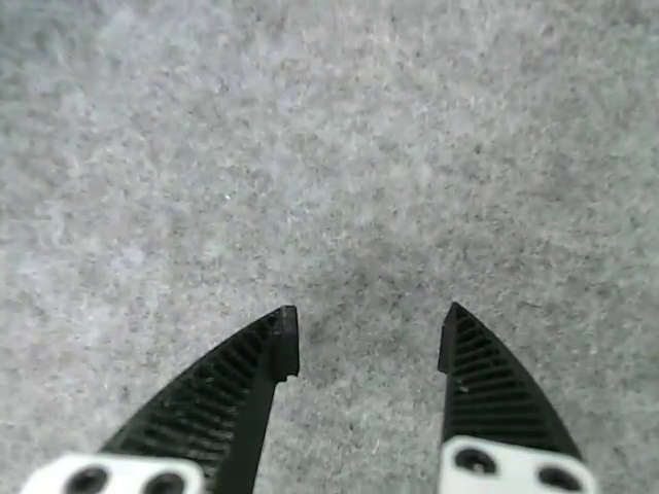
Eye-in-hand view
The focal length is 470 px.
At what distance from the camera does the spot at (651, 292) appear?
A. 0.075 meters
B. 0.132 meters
B. 0.132 meters
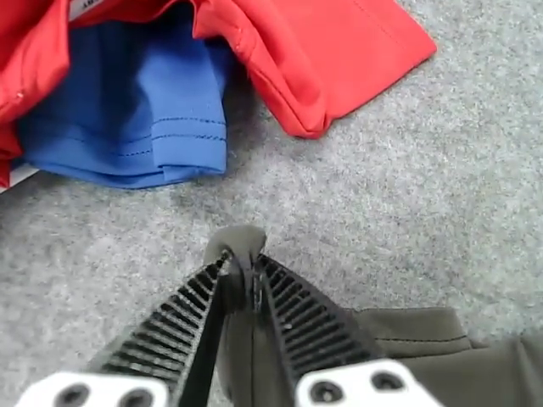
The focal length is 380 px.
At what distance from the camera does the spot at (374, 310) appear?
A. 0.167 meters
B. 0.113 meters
A. 0.167 meters
